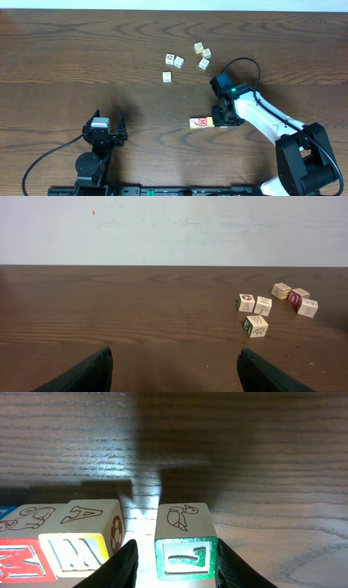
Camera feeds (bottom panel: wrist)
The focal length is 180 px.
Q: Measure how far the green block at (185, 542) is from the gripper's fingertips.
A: 1.9 centimetres
